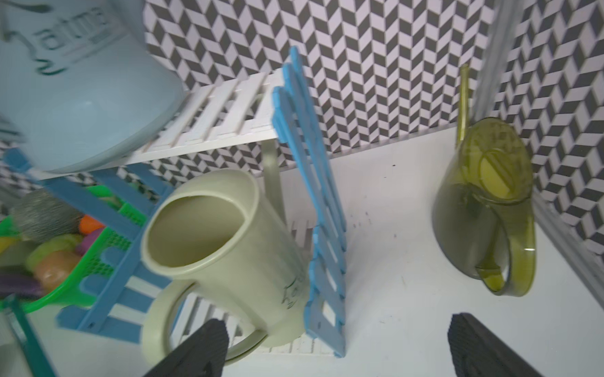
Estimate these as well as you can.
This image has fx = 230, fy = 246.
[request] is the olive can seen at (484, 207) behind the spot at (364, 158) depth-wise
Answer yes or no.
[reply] no
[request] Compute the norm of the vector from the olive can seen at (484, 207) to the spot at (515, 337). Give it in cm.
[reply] 16.6 centimetres
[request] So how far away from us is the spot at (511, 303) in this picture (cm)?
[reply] 29.2 centimetres
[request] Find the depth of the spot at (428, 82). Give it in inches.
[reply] 18.7 inches
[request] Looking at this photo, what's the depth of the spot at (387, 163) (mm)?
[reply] 496 millimetres
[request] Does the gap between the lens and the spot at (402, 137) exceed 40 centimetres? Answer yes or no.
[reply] yes
